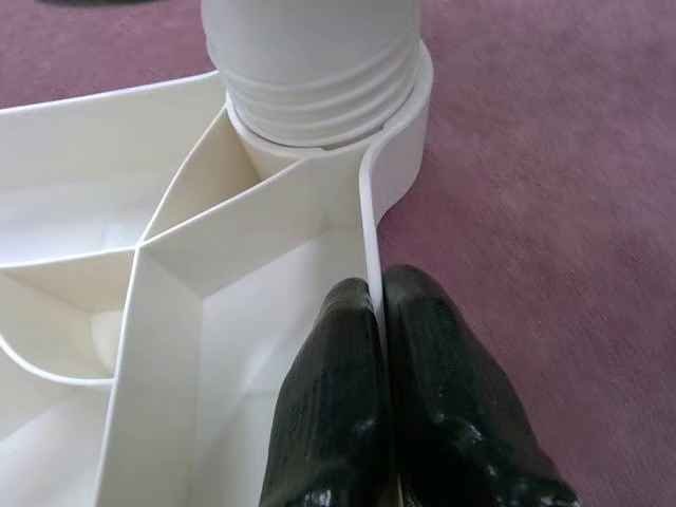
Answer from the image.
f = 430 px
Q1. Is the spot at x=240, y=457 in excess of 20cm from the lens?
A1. no

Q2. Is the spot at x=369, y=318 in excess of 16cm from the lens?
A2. no

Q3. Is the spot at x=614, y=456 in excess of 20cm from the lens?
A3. no

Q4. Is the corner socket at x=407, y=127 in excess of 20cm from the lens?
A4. no

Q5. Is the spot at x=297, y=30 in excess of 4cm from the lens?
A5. yes

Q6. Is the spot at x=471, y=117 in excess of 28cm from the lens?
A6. no

